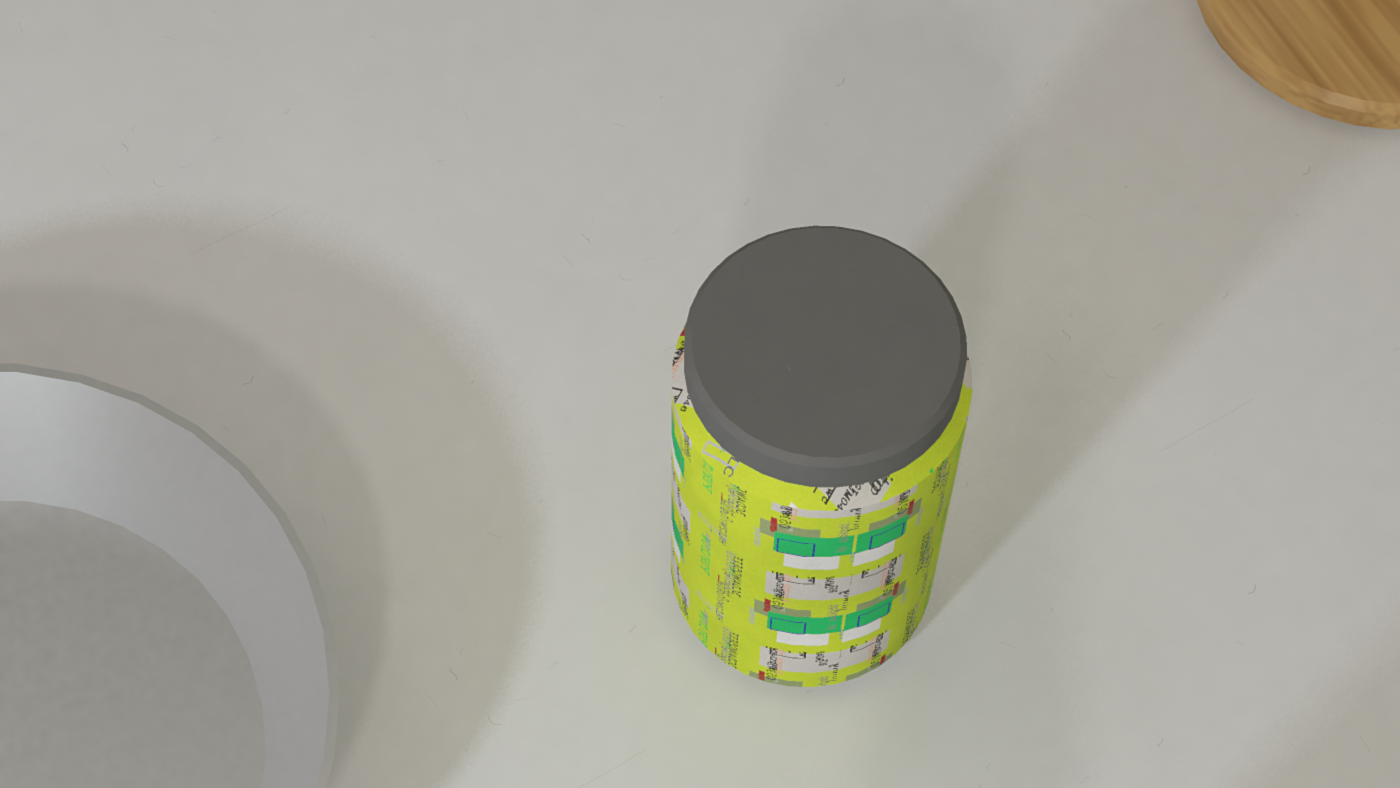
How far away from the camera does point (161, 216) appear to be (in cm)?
85.0

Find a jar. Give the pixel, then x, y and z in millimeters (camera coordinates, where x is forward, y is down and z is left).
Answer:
(814, 452), at (643, 15, -30)

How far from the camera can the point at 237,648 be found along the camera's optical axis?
765mm

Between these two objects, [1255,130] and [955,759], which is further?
[1255,130]

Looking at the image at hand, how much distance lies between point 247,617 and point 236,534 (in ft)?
0.086

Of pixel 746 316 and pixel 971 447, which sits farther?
pixel 971 447

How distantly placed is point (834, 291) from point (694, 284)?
0.576 ft

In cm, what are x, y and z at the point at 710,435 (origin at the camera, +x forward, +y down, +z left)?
(66.3, 1.1, -0.3)

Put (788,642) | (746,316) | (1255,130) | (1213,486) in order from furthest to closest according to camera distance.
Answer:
1. (1255,130)
2. (1213,486)
3. (788,642)
4. (746,316)

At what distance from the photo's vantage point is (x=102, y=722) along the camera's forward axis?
75.2 centimetres

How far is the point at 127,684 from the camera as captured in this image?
759 mm

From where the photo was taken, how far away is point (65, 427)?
77.4 centimetres

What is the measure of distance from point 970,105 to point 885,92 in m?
0.031

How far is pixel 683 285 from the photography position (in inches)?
33.01

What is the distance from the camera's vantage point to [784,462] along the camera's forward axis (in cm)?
64.4

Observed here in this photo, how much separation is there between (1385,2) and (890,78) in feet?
0.591

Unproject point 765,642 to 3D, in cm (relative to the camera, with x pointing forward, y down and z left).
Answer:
(73.5, 7.4, -2.0)

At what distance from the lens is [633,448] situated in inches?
31.76
